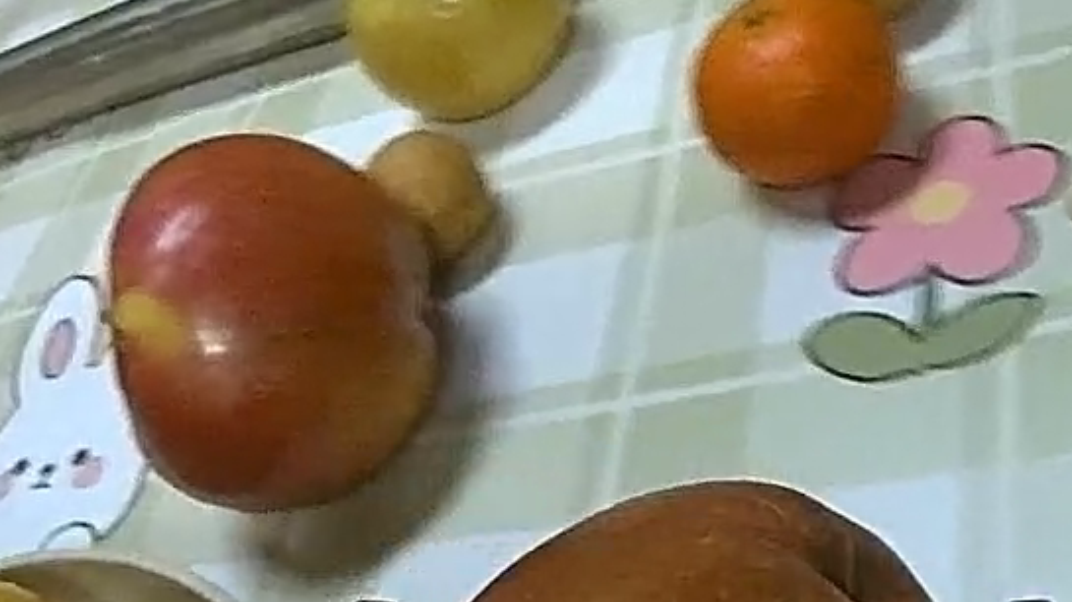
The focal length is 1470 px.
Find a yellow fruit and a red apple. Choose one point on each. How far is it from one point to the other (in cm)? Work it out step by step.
Yellow fruit: at (459, 10), depth ≈ 30.8 cm
Red apple: at (274, 286), depth ≈ 24.1 cm
Difference across the image ≈ 6.2 cm
Depth difference = 30.8 − 24.1 = 6.7 cm
Total distance = √(difference across the image² + depth difference²) = √(6.2² + 6.7²) = 9.1 cm
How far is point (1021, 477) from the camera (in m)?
0.207
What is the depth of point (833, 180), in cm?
26.5
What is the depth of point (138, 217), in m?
0.253
